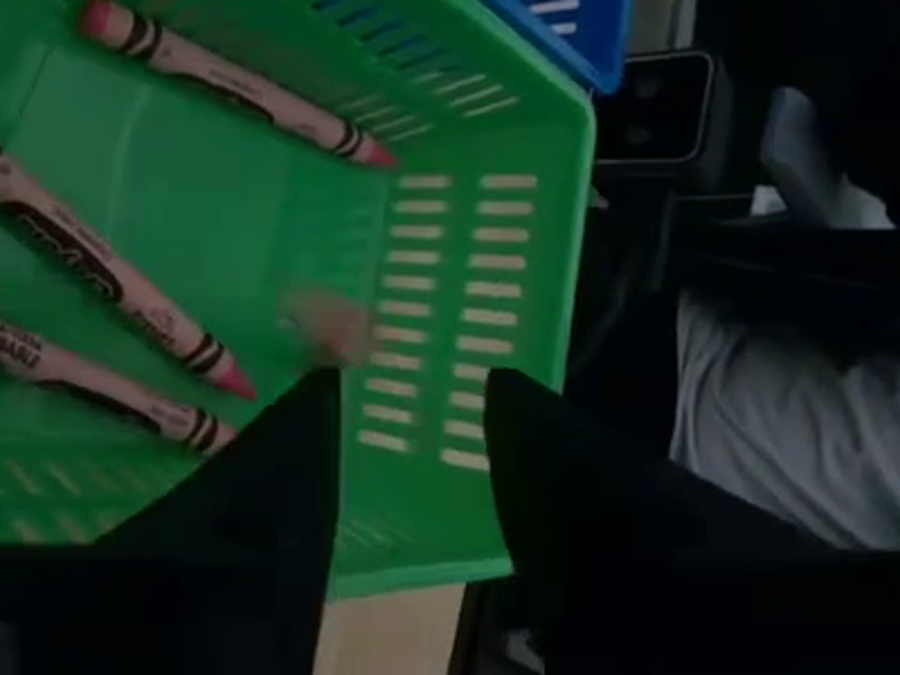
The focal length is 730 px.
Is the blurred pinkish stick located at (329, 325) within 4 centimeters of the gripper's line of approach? Yep.
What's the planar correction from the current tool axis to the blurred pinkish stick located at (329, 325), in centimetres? It's 1.6 centimeters to the left and 2.2 centimeters down.
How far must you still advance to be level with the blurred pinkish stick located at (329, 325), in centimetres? 7.9 centimeters ahead.
